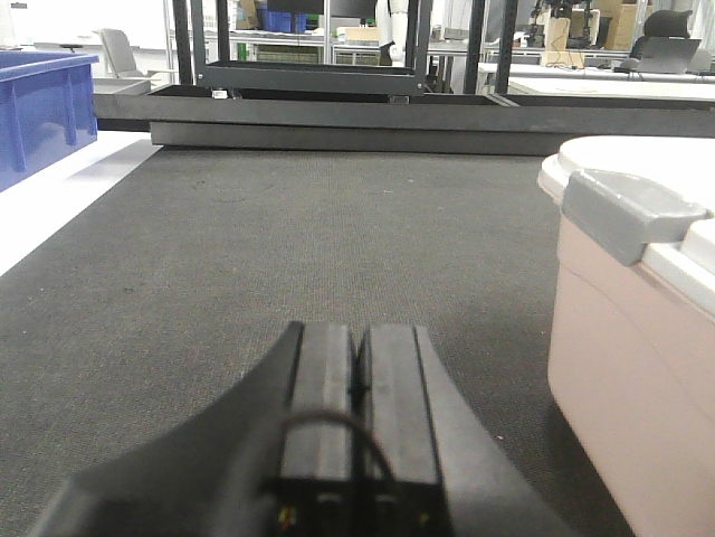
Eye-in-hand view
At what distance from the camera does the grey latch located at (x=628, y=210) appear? 21.5 centimetres
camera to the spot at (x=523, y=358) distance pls 38.6 centimetres
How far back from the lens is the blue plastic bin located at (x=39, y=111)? 80.6 centimetres
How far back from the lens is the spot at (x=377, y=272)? 51.1 centimetres
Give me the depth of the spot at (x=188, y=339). 39.8 centimetres
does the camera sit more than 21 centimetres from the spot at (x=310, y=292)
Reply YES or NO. YES
